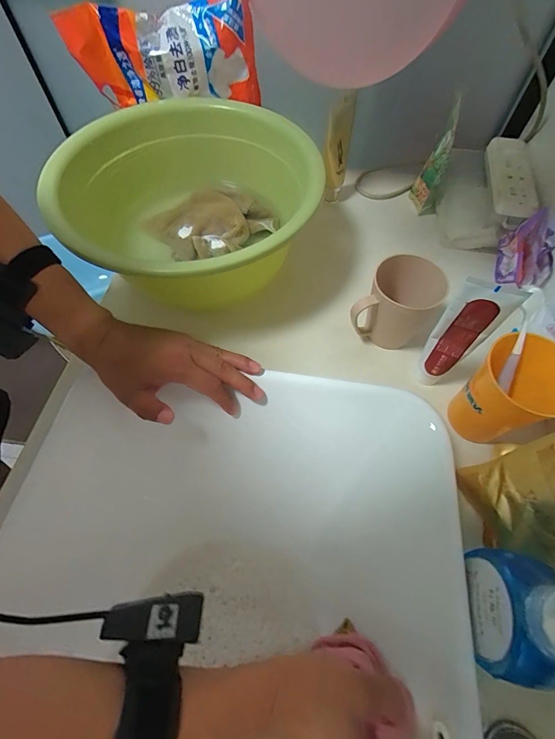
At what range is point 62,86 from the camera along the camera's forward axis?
60.8 centimetres

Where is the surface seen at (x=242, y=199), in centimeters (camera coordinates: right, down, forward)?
(-5.6, -27.8, 55.9)

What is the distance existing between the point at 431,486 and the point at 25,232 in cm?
47.1

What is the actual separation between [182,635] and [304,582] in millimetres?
150

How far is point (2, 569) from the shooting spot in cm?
36.6

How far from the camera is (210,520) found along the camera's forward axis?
16.60 inches

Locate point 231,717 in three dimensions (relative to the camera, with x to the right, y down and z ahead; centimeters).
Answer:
(-3.0, 23.3, 25.0)

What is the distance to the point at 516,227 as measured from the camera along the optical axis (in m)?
0.473

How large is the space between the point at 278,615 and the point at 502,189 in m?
0.610

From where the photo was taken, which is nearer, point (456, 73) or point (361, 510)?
point (361, 510)

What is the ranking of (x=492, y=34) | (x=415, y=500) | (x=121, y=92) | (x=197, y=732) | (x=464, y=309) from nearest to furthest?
(x=197, y=732)
(x=464, y=309)
(x=415, y=500)
(x=492, y=34)
(x=121, y=92)

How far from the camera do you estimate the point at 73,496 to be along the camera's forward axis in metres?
0.415

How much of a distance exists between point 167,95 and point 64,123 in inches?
11.58

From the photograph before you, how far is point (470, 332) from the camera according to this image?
13.79 inches

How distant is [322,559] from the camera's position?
0.389 m

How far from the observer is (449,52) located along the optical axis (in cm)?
47.5

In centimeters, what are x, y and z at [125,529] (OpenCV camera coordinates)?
(-17.2, 18.0, 41.4)

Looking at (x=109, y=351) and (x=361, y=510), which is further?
(x=361, y=510)

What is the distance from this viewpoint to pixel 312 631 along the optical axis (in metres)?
0.361

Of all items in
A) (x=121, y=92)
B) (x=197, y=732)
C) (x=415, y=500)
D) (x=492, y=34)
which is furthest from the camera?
(x=121, y=92)

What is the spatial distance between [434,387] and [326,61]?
58.6cm

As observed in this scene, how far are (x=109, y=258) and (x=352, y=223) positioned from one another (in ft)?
1.368

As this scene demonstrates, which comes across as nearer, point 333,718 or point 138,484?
point 333,718
